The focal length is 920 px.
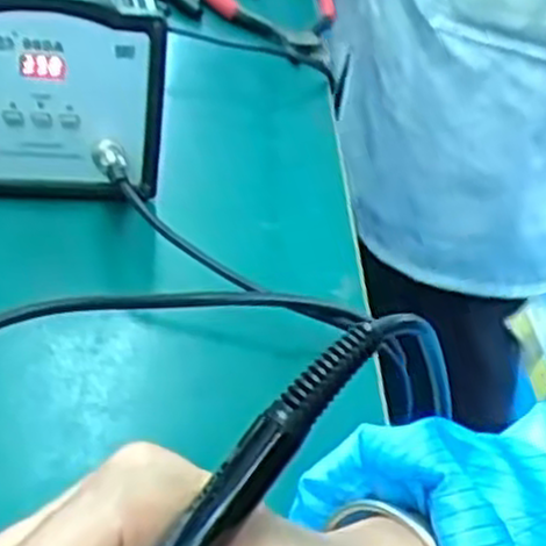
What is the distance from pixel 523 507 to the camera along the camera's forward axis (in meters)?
0.286

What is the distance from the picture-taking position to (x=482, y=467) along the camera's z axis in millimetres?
287

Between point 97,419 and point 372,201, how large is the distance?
0.520 m

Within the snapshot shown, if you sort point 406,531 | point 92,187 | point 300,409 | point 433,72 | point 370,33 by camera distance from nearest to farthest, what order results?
point 300,409, point 406,531, point 92,187, point 433,72, point 370,33

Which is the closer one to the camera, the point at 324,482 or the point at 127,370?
the point at 324,482

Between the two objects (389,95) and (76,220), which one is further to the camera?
(389,95)

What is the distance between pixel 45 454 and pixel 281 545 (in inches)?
6.80

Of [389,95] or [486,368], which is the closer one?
[389,95]

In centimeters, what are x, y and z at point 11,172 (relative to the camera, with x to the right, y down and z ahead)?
(-14.7, -5.6, 51.7)

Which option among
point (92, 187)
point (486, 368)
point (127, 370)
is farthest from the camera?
point (486, 368)

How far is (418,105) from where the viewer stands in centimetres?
83.1

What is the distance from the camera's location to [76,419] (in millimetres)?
381

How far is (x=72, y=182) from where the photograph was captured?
0.527m

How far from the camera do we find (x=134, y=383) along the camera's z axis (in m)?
0.411

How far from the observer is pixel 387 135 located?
85.2 centimetres

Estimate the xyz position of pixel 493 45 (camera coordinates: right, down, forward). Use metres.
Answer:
(0.183, -0.188, 0.778)

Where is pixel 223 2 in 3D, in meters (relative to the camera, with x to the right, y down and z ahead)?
(-0.043, -0.236, 0.820)

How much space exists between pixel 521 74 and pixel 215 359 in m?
0.468

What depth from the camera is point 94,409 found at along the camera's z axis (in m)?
0.388

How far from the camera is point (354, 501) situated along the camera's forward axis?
294 mm

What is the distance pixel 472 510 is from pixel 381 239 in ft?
2.060

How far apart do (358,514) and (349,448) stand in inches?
0.84

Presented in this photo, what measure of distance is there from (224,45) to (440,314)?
384mm
